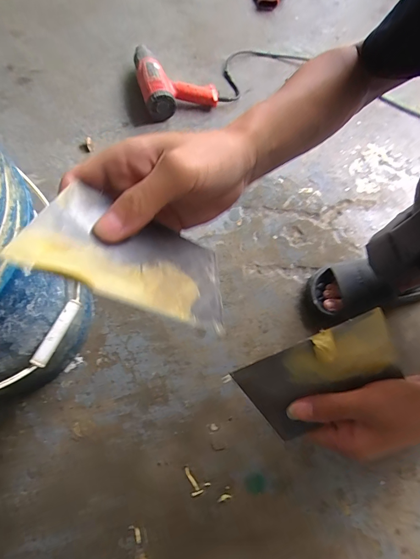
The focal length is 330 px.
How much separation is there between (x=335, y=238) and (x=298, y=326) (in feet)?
0.727

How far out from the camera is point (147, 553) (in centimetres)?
46.6

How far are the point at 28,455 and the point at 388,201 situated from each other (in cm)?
85.7

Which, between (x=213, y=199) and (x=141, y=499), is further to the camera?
(x=141, y=499)

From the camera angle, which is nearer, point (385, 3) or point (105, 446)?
point (105, 446)

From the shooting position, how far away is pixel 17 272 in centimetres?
34.2

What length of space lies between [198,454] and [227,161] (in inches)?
18.61

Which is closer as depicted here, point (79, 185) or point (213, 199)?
point (79, 185)

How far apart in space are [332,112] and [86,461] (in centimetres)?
58.0

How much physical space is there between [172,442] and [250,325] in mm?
240

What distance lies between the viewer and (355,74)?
318 mm

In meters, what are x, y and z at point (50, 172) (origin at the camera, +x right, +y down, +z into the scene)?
(-0.363, -0.244, 0.745)

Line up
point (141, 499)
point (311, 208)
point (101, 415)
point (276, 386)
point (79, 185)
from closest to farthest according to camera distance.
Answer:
point (79, 185)
point (276, 386)
point (141, 499)
point (101, 415)
point (311, 208)

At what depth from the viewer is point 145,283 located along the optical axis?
0.193m

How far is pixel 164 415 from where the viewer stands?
21.36 inches

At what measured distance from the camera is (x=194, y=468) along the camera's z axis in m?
0.512

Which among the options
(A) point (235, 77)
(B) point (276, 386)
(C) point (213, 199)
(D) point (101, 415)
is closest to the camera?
(C) point (213, 199)

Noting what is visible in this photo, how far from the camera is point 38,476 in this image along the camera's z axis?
0.501 metres

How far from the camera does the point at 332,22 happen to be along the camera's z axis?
3.222 ft

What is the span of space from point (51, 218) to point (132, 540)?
1.663 ft

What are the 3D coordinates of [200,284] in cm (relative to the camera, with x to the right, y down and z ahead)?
(-0.6, 0.3, 22.6)

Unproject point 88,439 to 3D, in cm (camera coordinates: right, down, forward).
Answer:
(-19.6, 25.7, 52.5)

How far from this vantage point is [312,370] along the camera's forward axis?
0.873ft
